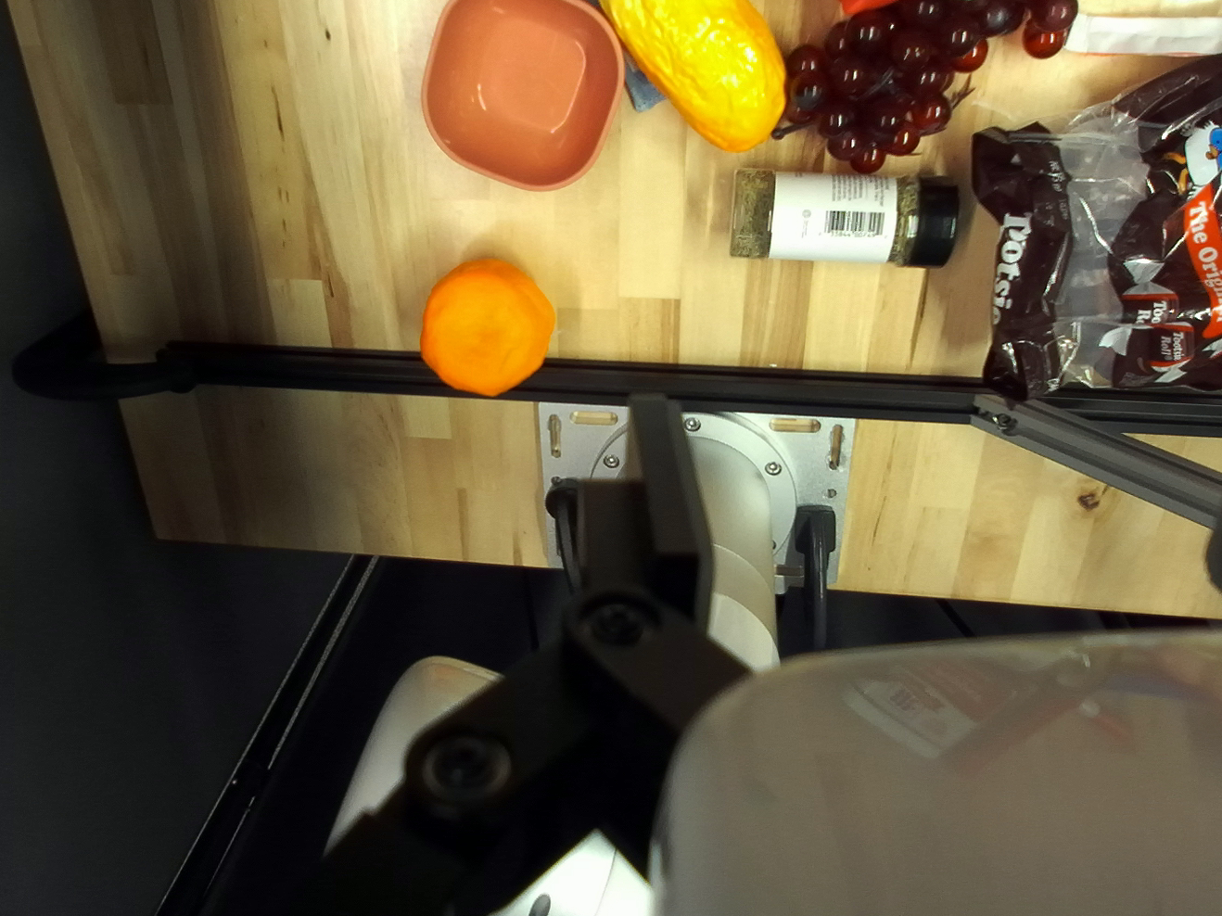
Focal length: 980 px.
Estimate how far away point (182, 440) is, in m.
0.66
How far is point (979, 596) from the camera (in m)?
0.62
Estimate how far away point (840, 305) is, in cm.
54.1
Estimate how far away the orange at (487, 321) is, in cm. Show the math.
True size ≈ 7.3 cm
Opposite edges: (465, 390), (508, 262)
Size in the image = √((508 − 465)² + (390 − 262)²) = 135 px
Depth = focal length × true size / size in the image = 980 × 7.3 / 135 = 53.0 cm
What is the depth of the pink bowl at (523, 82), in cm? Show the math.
True size ≈ 9.5 cm
Opposite edges: (430, 52), (611, 113)
Size in the image = √((611 − 430)² + (113 − 52)²) = 191 px
Depth = focal length × true size / size in the image = 980 × 9.5 / 191 = 48.7 cm
